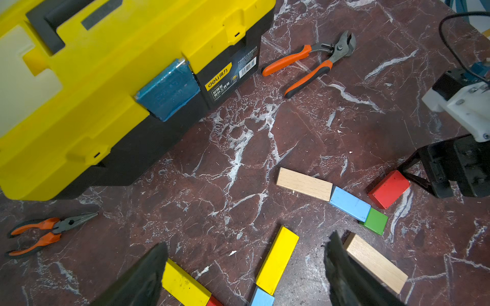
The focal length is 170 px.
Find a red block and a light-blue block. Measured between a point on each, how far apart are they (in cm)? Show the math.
Red block: pixel (393, 185), depth ≈ 28.4 cm
Light-blue block: pixel (344, 201), depth ≈ 28.2 cm
Difference in the image plane ≈ 8.7 cm
Depth difference = 28.4 − 28.2 = 0.2 cm
Straight-line distance = √(difference in the image plane² + depth difference²) = √(8.7² + 0.2²) = 8.7 cm
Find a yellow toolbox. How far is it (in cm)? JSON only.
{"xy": [116, 71], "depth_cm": 15.5}
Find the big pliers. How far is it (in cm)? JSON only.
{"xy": [342, 49], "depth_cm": 34.1}
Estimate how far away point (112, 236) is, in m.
0.300
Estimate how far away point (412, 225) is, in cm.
28.4
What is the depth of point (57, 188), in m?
0.179
